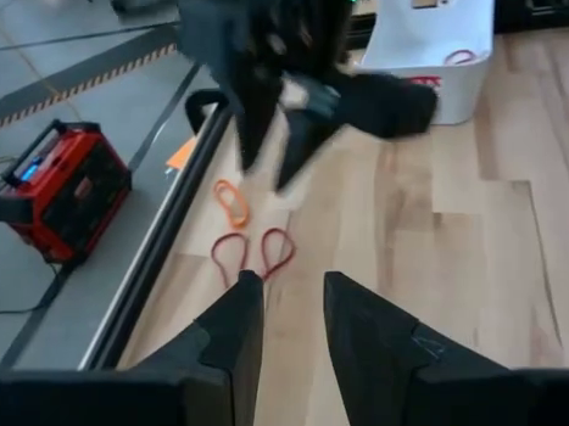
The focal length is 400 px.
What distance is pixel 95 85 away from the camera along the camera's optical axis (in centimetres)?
268.4

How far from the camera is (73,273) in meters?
1.60

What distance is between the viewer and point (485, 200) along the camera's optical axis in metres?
0.39

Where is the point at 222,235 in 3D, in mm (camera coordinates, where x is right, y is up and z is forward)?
(-70, -25, 436)

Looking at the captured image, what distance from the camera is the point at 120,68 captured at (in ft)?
9.08

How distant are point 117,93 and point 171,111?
57.6 cm

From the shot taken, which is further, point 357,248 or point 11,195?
point 11,195

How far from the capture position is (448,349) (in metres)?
0.07

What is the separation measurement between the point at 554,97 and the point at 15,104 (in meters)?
3.38

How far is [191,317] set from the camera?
1.235 feet

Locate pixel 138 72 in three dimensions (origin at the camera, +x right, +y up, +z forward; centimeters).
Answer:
(-101.3, 97.2, 267.2)

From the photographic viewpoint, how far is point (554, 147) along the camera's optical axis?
0.42m

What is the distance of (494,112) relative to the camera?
46.9cm

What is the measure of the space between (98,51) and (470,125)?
333.5 centimetres

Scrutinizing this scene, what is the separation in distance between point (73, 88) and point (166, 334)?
295.0 cm

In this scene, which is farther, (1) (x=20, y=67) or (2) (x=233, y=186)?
(1) (x=20, y=67)

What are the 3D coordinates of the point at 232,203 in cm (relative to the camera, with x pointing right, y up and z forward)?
(-6.2, 1.1, 46.3)

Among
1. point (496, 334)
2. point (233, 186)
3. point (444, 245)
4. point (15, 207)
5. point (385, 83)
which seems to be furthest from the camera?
point (15, 207)

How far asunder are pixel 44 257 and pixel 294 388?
5.282 ft

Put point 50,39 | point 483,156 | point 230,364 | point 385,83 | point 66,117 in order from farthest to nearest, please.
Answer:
point 50,39, point 66,117, point 483,156, point 385,83, point 230,364

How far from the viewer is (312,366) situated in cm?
32.4

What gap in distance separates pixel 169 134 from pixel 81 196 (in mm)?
679

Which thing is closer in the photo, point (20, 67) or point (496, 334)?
point (496, 334)
